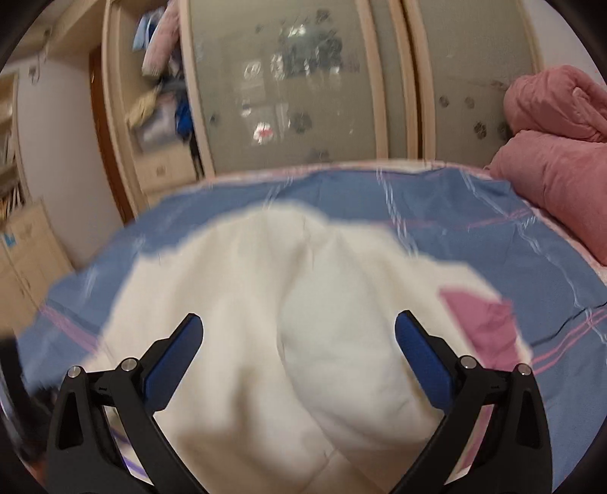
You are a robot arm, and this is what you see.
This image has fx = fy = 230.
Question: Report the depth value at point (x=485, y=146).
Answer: It's about 75.0 cm away.

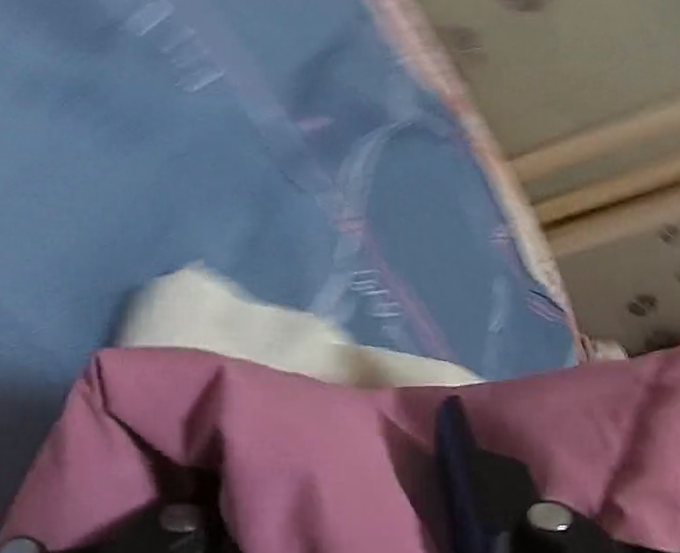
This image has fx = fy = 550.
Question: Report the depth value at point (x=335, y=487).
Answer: It's about 9.1 cm away.

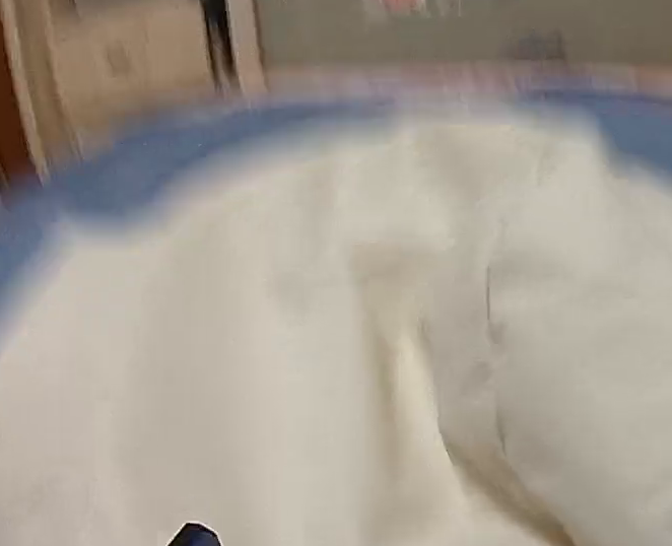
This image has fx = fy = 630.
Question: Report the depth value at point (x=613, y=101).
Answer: It's about 66.9 cm away.

